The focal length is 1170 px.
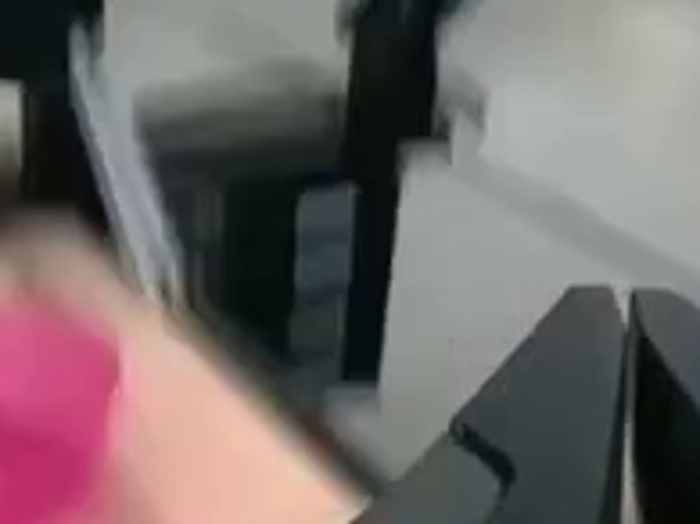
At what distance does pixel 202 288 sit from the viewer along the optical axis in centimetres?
83.9

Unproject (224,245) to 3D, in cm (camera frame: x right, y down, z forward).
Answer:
(-8.4, -1.3, 83.8)

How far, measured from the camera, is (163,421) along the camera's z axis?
1.876 feet

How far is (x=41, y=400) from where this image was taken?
564 mm

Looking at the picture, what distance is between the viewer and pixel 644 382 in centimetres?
8.8

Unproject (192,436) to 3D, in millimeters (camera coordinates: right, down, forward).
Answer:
(-70, 78, 562)

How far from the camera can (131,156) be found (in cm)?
68.5

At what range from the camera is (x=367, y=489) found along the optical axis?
1.724 ft

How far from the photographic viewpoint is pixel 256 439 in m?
0.558

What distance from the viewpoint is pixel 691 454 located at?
79mm

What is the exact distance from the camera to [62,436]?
552 mm
